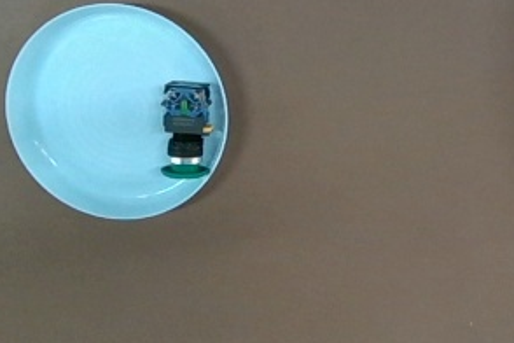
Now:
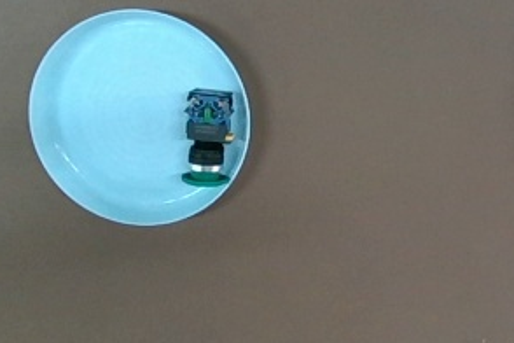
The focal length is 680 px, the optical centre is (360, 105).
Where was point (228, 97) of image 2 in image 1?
[204, 88]
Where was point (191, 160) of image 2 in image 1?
[170, 152]
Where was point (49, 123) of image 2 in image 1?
[27, 120]
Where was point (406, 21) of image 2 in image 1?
[381, 7]
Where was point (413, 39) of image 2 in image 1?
[389, 24]
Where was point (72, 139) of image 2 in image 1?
[51, 135]
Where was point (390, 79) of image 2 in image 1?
[368, 65]
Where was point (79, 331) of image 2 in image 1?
[72, 328]
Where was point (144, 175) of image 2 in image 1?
[125, 170]
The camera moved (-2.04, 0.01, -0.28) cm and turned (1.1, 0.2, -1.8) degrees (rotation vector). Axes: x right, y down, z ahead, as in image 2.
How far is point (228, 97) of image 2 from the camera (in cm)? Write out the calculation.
Match in image 1: (204, 88)
Lens distortion: small
Without the rotation = (204, 88) rotated by (-1.1, -0.2, 1.8) degrees = (202, 96)
Disparity in x = 202 - 228 = -26 px
Pixels from centre = 202 - 360 = -158 px
Depth = (focal length * move right - pixels from centre * move ahead) / disparity = (680 * (-2.04) - (-158) * (-0.28)) / (-26) = (-1387.2 - 44.24) / (-26) = -1431.44 / (-26) = 55.1 cm
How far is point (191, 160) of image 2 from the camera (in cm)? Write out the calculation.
Match in image 1: (170, 152)
Lens distortion: small
Without the rotation = (170, 152) rotated by (-1.1, -0.2, 1.8) degrees = (166, 159)
Disparity in x = 166 - 191 = -25 px
Pixels from centre = 166 - 360 = -194 px
Depth = (focal length * move right - pixels from centre * move ahead) / disparity = (680 * (-2.04) - (-194) * (-0.28)) / (-25) = (-1387.2 - 54.32) / (-25) = -1441.52 / (-25) = 57.7 cm
